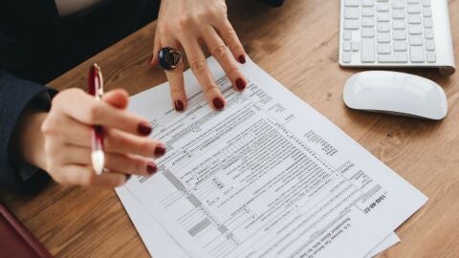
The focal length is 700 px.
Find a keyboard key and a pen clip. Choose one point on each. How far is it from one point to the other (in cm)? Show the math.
Keyboard key: at (393, 57), depth ≈ 81.5 cm
Pen clip: at (98, 82), depth ≈ 63.8 cm
Offset in the image plane ≈ 31.4 cm
Depth offset = 81.5 − 63.8 = 17.7 cm
Straight-line distance = √(offset in the image plane² + depth offset²) = √(31.4² + 17.7²) = 36.0 cm
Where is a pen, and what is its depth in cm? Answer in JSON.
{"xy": [97, 128], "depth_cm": 63.0}
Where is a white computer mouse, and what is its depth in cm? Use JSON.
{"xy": [396, 95], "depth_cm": 76.8}
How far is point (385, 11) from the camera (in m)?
0.858
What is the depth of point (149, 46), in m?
0.873
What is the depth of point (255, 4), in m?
0.916
